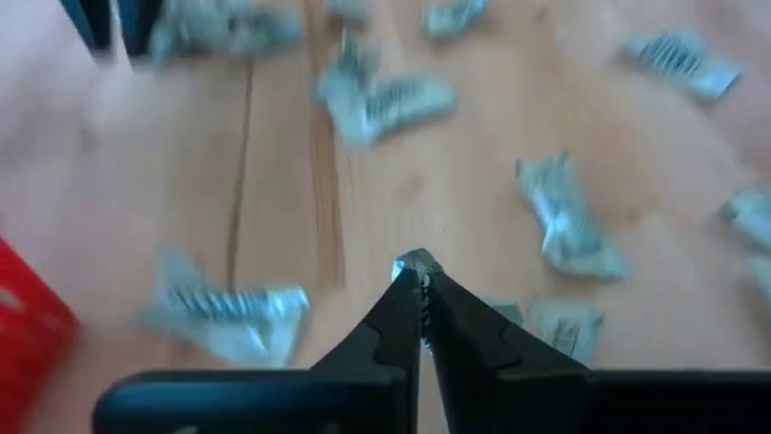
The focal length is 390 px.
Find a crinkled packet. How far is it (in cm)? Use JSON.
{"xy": [580, 251], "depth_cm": 14.3}
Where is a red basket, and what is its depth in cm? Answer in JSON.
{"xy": [39, 323], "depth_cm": 12.4}
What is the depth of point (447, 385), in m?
0.084
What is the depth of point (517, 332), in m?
0.071
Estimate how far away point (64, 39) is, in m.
0.254
